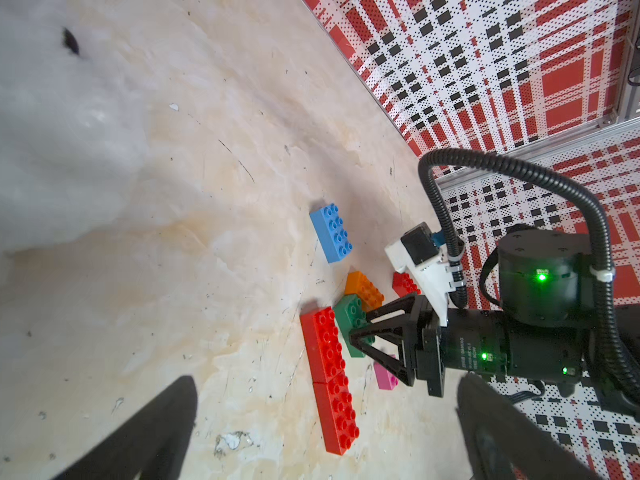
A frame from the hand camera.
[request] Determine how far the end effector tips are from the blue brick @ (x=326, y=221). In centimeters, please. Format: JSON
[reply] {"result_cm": 23.7}
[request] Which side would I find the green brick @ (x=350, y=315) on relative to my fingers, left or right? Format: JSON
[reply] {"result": "right"}
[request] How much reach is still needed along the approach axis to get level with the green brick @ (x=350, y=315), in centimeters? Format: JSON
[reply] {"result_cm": 18.2}
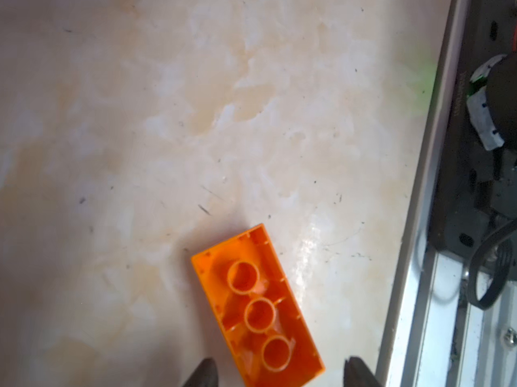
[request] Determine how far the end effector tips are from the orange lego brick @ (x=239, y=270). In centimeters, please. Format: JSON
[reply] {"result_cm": 4.1}
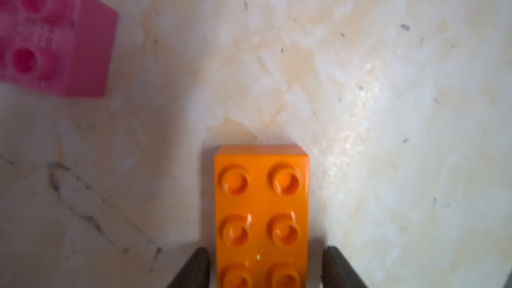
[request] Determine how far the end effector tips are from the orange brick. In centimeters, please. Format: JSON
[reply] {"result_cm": 4.1}
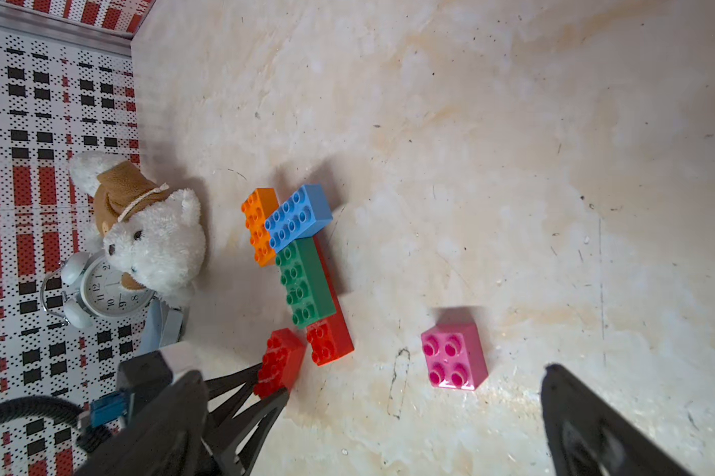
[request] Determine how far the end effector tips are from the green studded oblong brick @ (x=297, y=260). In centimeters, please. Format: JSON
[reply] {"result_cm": 20.0}
